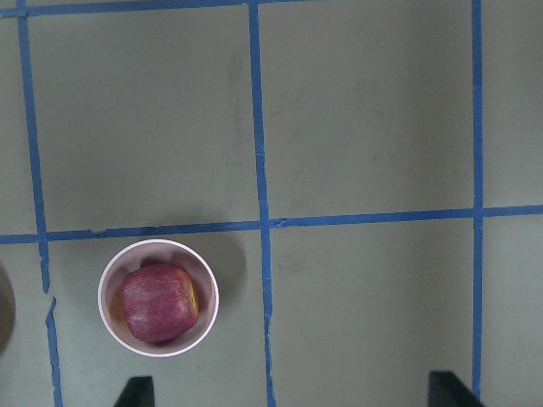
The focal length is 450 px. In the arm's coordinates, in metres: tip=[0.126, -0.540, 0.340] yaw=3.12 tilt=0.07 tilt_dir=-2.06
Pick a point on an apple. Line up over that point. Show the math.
Apple: at (159, 297)
Where the gripper would land: (259, 261)
Error right in the picture ≈ -0.100 m
Error up in the picture ≈ -0.026 m
Picture right, in the arm's axes = (cos(yaw), sin(yaw)) = (cos(3.12), sin(3.12)) = (-1.000, 0.022)
Picture up, in the arm's axes = (-sin(yaw), cos(yaw)) = (-0.022, -1.000)
Move = error right * picture right + error up * picture up = -0.100 * (-1.000, 0.022) + (-0.026) * (-0.022, -1.000) = (0.101, 0.024) m
Goal = tip + move = (0.126, -0.540) + (0.101, 0.024) = (0.227, -0.516) m
Length of the move = sqrt(0.101^2 + 0.024^2) = 0.104 m
Lined up already (within 0.02 m)? 0.104 >= 0.02, so no
